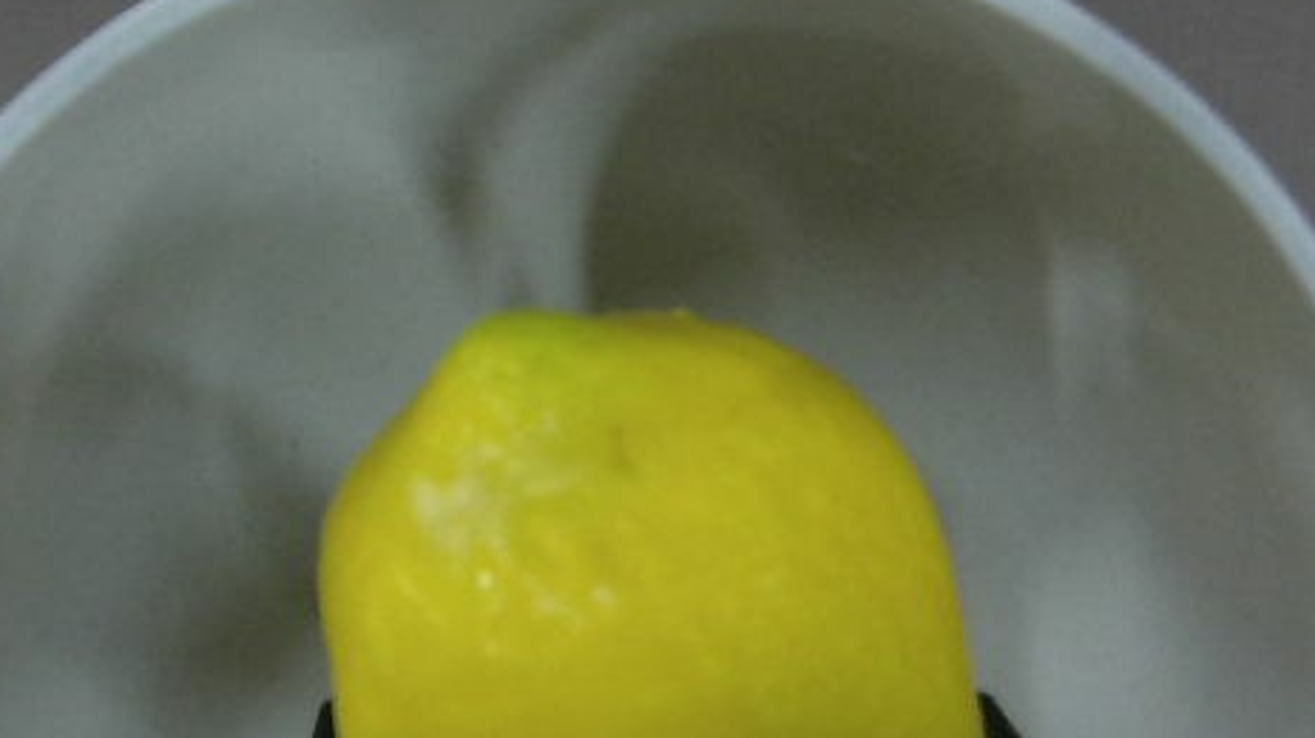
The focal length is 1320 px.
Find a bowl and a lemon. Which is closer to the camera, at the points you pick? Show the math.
Bowl: at (771, 112), depth ≈ 16.2 cm
Lemon: at (657, 702), depth ≈ 11.5 cm
Comparison: 11.5 < 16.2
Closer: lemon
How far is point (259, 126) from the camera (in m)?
0.140
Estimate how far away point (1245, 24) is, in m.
0.174
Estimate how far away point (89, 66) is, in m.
0.109
